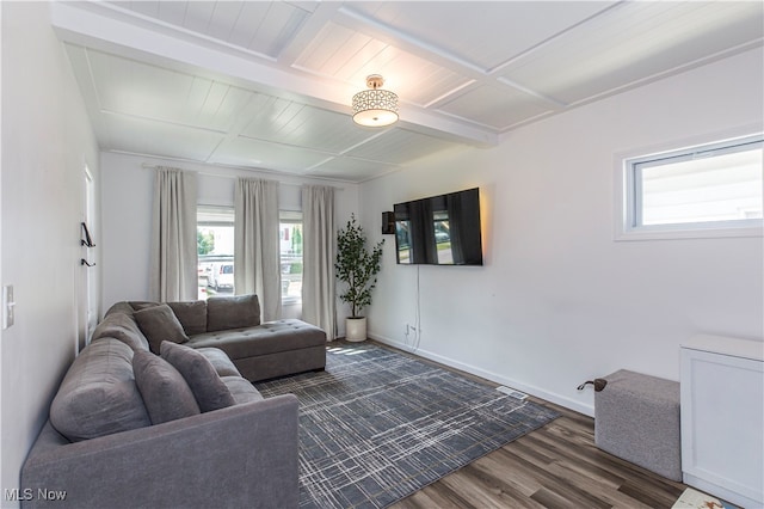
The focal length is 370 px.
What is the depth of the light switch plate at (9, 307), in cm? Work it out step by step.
Edge pixels: (9, 284), (8, 328)
True size ≈ 12.7 cm
Size in the image = sqrt((9 - 8)^2 + (328 - 284)^2) = 44 px
Depth = focal length * true size / size in the image = 370 * 12.7 / 44 = 106.8 cm
